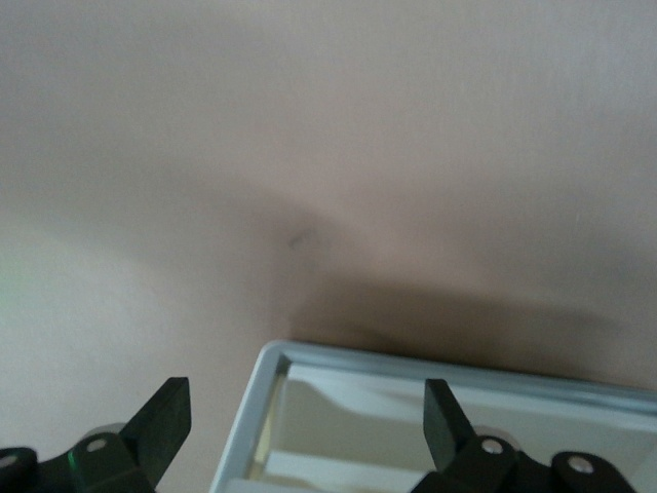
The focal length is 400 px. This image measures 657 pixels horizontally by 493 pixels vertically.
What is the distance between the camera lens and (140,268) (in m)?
0.267

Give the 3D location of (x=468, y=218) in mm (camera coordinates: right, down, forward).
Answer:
(78, -19, 226)

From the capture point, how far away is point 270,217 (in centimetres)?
24.0

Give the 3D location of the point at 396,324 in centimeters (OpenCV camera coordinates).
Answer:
(4.3, 4.8, 26.4)

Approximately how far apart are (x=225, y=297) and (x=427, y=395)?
0.167 metres

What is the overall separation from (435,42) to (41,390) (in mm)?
395

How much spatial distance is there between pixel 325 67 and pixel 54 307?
259 millimetres

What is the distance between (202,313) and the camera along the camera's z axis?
0.278 m

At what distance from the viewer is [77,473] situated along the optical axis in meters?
0.094

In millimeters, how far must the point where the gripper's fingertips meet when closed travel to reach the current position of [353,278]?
102

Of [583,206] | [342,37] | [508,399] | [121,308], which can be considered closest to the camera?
[342,37]

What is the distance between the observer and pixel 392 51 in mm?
193

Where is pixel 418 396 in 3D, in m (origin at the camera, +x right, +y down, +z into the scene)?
(0.056, 0.094, 0.257)

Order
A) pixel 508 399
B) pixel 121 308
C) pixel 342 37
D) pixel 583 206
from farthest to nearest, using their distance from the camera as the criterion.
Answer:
pixel 121 308
pixel 508 399
pixel 583 206
pixel 342 37

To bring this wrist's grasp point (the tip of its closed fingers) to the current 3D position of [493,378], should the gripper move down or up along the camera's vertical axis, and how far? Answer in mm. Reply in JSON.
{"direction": "down", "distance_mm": 22}

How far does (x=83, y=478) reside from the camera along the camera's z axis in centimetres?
9.1

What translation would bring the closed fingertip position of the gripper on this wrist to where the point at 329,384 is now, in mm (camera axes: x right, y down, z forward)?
(9, 25, 94)

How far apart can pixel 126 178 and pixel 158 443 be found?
6.71 inches

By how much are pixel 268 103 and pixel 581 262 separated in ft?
0.654

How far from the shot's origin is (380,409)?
0.868ft

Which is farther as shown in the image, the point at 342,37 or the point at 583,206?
the point at 583,206

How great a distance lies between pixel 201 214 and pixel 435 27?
164mm

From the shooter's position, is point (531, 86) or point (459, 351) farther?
point (459, 351)

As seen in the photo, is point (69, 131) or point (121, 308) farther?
point (121, 308)

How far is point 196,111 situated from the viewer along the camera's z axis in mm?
216

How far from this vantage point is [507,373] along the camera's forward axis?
267mm

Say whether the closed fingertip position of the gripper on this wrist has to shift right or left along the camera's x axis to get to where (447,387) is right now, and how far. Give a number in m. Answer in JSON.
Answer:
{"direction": "right", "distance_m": 0.051}
